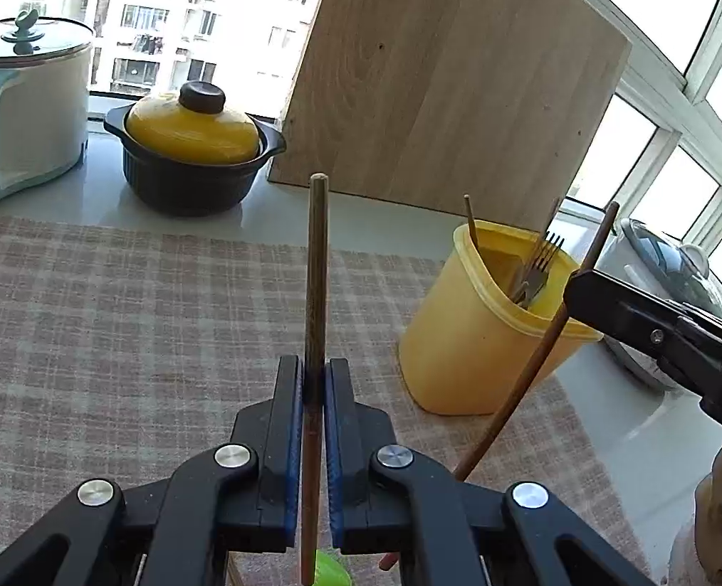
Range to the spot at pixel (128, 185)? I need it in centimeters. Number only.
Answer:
42.8
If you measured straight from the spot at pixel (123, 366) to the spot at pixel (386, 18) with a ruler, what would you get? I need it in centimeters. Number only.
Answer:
46.7
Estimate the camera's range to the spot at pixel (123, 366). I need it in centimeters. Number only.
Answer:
28.6
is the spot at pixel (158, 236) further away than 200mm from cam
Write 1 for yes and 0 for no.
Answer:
1
